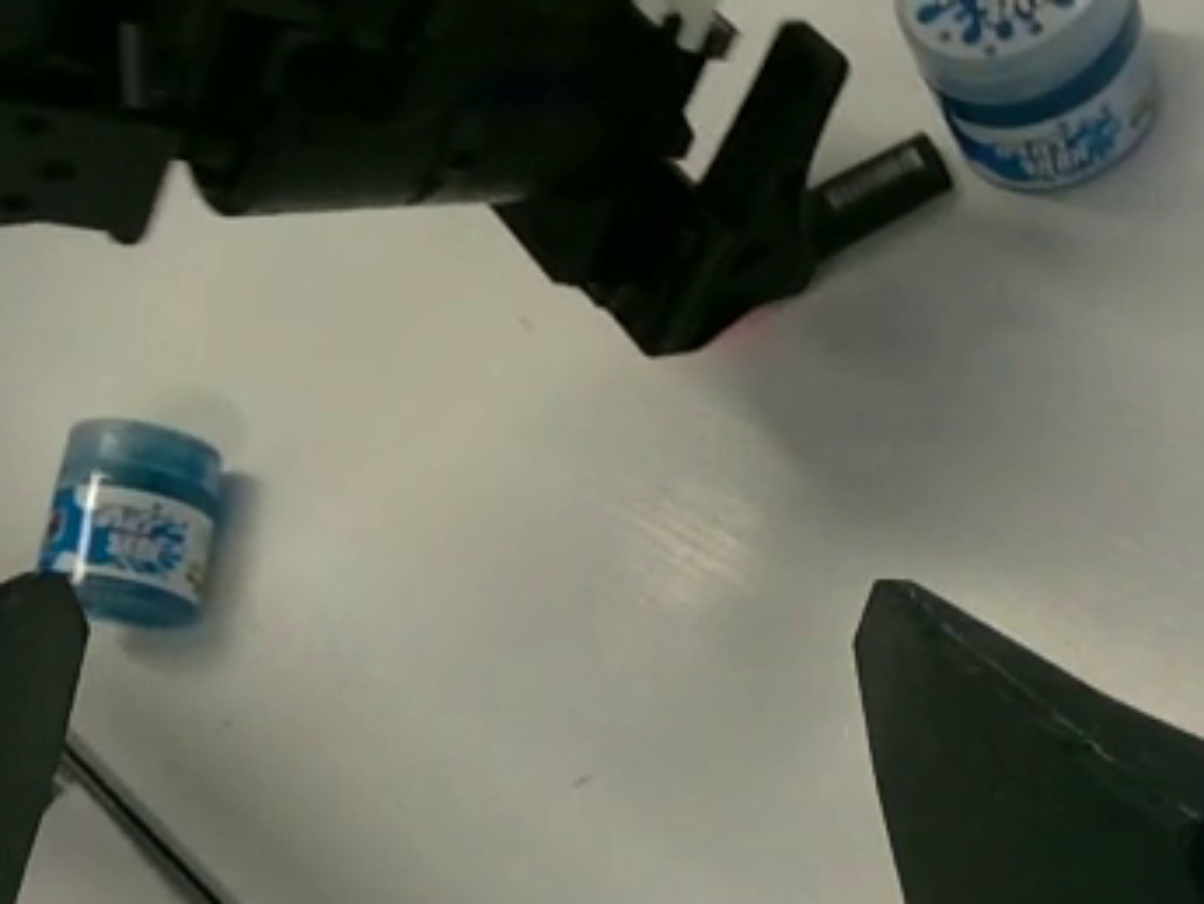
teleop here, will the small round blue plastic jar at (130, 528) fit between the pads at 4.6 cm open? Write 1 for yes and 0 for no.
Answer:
0
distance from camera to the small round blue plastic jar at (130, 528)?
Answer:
The distance from the camera to the small round blue plastic jar at (130, 528) is 0.52 m.
